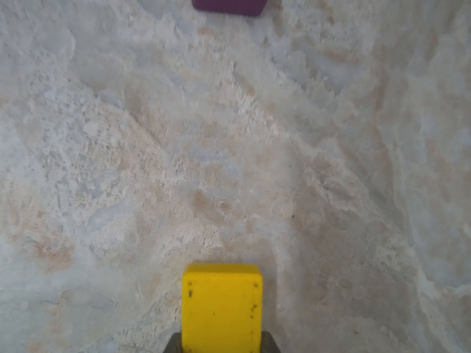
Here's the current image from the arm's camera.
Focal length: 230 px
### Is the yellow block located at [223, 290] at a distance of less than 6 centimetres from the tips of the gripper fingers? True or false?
True

